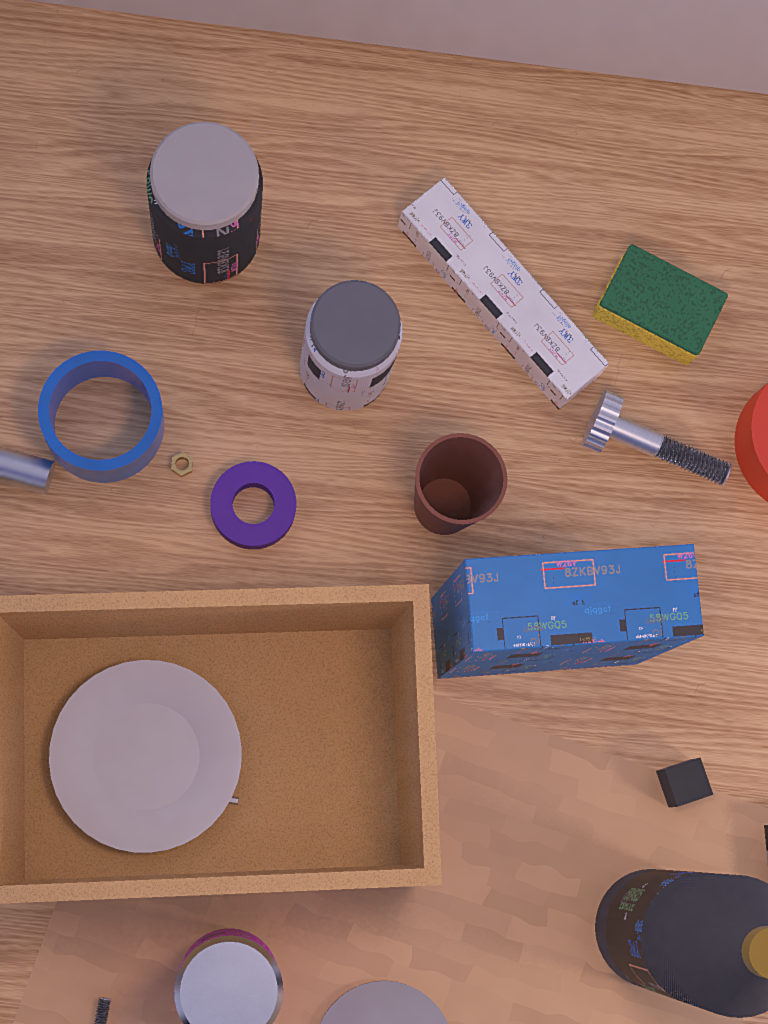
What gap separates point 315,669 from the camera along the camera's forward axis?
1384mm

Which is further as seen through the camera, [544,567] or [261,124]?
[261,124]

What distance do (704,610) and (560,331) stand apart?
0.804ft

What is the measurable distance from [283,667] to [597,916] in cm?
30.1

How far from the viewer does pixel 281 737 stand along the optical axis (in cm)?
137.3

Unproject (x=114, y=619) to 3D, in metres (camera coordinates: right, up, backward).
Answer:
(-0.188, -0.075, -1.267)

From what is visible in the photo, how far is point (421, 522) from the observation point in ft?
4.603

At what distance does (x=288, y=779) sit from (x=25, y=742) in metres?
0.198

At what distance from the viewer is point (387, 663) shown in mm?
1390

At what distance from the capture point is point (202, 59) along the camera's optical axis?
1467 millimetres

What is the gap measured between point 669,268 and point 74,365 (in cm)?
46.8

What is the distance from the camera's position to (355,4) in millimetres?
1415

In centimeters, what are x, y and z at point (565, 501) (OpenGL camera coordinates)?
(14.2, 0.8, -142.8)

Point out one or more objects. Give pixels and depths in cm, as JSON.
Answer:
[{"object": "jar", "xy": [205, 202], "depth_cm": 130.2}]

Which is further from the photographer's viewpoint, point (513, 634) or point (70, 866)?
point (70, 866)

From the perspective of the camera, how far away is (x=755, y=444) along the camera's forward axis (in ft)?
4.590

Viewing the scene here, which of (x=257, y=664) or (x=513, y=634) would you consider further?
(x=257, y=664)

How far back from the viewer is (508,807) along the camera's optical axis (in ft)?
4.531
